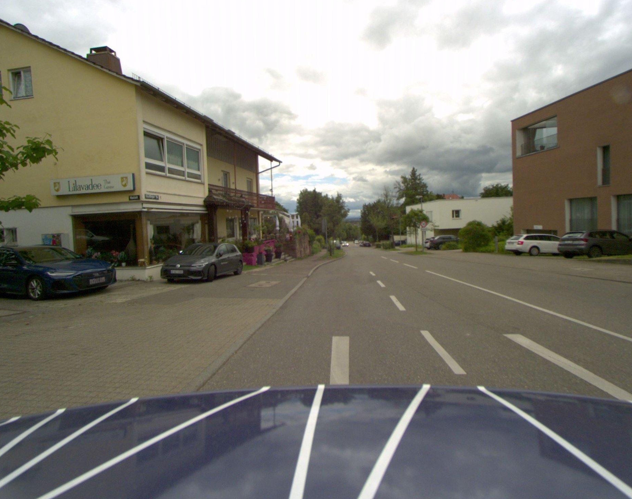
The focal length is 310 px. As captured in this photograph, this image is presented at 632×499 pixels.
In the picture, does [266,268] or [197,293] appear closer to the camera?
[197,293]

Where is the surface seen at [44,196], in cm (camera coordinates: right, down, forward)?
(-1034, -203, 1197)

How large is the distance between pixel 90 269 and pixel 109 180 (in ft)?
12.3

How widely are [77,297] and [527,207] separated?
30031mm

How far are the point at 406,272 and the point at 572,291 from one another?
6.26m

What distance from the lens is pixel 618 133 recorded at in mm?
18169

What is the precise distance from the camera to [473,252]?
89.8ft

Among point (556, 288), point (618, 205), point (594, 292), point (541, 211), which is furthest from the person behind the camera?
point (541, 211)

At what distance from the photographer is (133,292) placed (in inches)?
408

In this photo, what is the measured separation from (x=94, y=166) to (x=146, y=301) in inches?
242

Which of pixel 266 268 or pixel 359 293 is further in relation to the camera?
pixel 266 268

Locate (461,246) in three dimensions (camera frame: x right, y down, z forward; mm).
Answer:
(16192, -368, 34197)

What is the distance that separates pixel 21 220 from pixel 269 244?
37.6 feet

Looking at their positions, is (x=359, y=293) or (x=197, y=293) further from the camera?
(x=197, y=293)

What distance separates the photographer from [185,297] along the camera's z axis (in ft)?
30.0

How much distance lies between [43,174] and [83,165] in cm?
181

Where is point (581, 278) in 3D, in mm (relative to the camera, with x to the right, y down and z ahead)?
(9510, 1004, 11031)

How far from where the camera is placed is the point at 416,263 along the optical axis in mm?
18950

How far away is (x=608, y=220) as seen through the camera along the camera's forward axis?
19.4 metres

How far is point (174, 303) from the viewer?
8443 mm

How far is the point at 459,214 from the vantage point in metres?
60.1

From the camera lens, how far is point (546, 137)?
23468mm

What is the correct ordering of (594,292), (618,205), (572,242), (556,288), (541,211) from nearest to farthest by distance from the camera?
(594,292) < (556,288) < (572,242) < (618,205) < (541,211)
